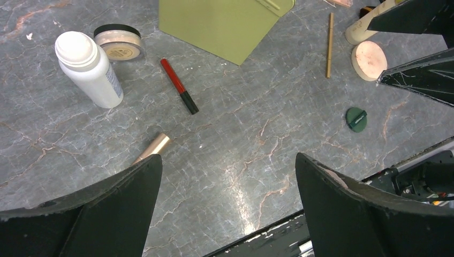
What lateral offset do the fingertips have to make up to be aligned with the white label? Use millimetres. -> 133 millimeters left
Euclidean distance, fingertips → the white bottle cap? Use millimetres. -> 171 millimeters
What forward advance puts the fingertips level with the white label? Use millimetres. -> 134 millimeters
